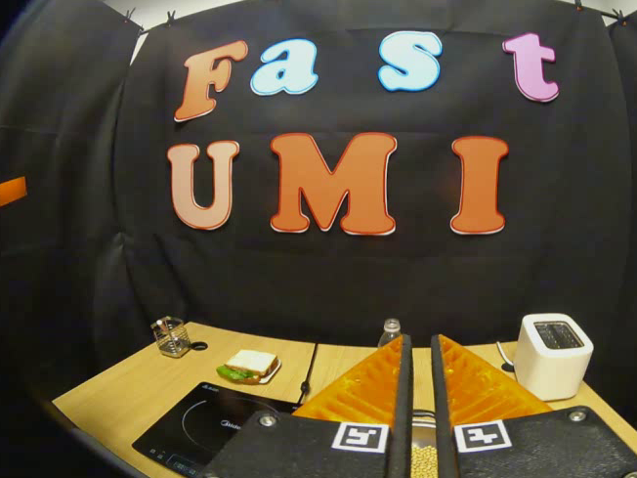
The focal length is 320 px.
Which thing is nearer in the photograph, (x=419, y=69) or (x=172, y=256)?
(x=419, y=69)

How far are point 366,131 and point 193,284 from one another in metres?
0.83

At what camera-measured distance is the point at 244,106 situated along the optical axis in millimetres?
890

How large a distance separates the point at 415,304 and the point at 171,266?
0.88 meters

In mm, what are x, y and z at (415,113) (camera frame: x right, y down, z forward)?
(251, -388, 757)

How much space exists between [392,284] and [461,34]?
0.90 m

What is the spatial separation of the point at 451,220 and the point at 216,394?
2.570 feet

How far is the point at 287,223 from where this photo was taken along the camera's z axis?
35.53 inches

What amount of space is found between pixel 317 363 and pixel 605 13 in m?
1.74

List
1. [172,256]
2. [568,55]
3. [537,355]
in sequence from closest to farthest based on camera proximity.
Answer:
[537,355], [568,55], [172,256]

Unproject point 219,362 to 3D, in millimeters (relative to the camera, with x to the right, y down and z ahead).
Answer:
(-295, 377, 764)

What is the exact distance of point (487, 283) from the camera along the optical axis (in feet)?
2.65

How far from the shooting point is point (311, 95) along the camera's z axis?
829 mm

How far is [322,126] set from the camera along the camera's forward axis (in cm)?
82.9

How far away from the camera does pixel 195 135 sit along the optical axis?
95.0 centimetres

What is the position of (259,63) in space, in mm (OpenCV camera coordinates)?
(-241, -624, 863)

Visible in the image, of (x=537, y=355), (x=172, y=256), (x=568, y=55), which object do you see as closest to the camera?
(x=537, y=355)

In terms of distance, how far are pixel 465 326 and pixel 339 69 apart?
964 millimetres

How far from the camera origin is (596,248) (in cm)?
68.6

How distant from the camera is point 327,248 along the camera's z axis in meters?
0.90

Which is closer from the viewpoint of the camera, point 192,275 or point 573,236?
point 573,236

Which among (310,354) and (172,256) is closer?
(310,354)

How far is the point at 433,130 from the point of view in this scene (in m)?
0.76
